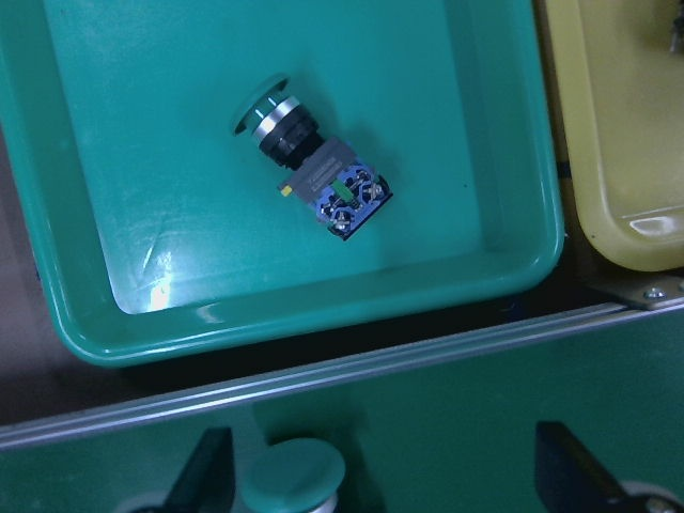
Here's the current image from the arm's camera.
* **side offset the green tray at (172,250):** left by 4.0 in
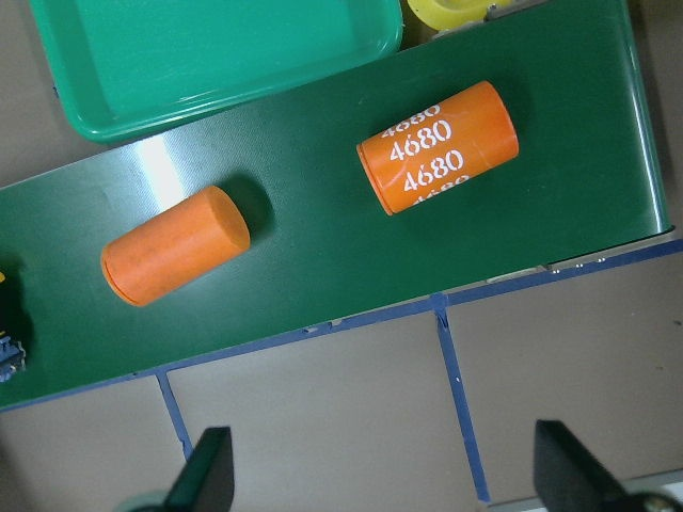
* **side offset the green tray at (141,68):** left by 6.5 in
